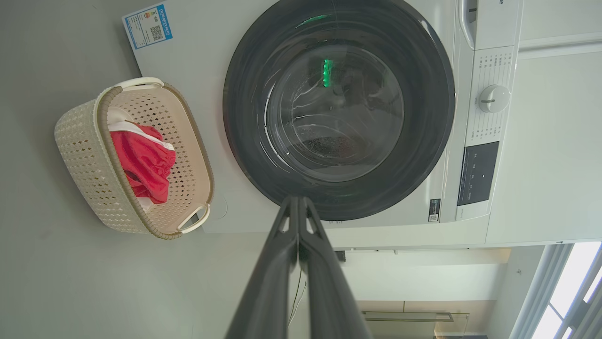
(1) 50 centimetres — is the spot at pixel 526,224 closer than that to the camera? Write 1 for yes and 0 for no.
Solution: 0
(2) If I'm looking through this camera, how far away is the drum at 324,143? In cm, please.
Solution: Close to 53.5 centimetres.
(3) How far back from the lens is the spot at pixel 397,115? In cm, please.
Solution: Estimated at 47.0 centimetres.
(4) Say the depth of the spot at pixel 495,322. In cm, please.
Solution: Its depth is about 250.7 centimetres.
